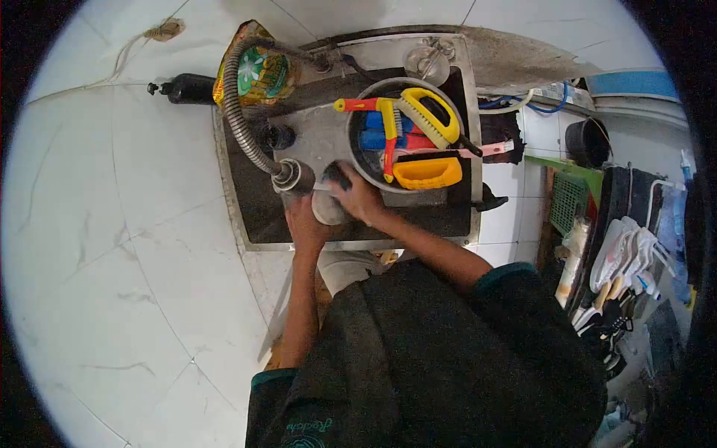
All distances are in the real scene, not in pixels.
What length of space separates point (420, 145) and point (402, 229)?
0.558 feet

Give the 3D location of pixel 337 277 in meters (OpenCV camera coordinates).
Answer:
(-0.040, 0.121, 0.604)

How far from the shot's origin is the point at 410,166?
370 millimetres

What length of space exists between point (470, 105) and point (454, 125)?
116mm

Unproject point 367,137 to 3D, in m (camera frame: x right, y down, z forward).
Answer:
(0.029, -0.178, 0.406)

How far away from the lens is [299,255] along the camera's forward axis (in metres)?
0.44

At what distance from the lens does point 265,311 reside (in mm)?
692

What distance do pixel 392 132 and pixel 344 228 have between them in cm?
22.5

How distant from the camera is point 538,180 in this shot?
0.97m

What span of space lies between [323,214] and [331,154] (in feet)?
0.93

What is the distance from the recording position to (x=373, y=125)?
39.2 centimetres

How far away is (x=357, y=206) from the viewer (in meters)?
0.43

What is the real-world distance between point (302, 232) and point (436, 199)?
390 millimetres

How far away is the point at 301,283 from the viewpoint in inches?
16.75

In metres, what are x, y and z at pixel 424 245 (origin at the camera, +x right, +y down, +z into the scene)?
(0.127, 0.025, 0.390)

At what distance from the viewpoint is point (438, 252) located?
14.95 inches

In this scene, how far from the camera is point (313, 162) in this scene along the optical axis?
0.66m
